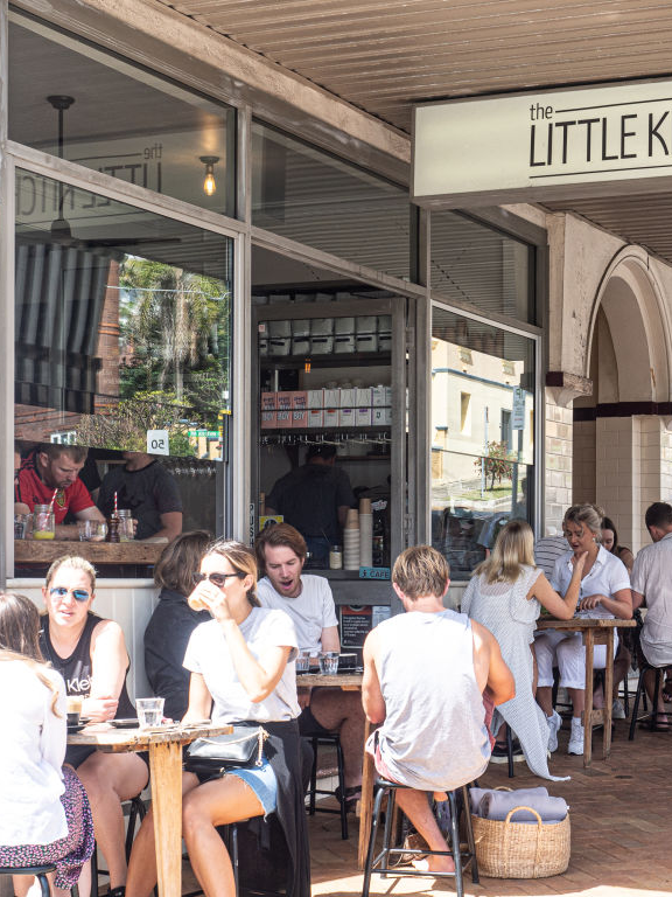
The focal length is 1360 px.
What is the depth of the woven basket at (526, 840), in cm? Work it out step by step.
Opposite edges: (474, 842), (570, 842)
Real span ≈ 38.5 cm
Span in the image = 570 − 474 = 96 px
Distance = focal length × real span ÷ span in the image = 1360 × 38.5 ÷ 96 = 545.4 cm
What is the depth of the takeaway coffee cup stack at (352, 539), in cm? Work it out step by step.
Opposite edges: (351, 508), (351, 570)
Real span ≈ 37.9 cm
Span in the image = 570 − 508 = 62 px
Distance = focal length × real span ÷ span in the image = 1360 × 37.9 ÷ 62 = 831.4 cm
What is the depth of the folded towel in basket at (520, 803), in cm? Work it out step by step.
Opposite edges: (471, 806), (568, 804)
Real span ≈ 39.2 cm
Span in the image = √((568 − 471)² + (806 − 804)²) = 97 px
Distance = focal length × real span ÷ span in the image = 1360 × 39.2 ÷ 97 = 549.6 cm
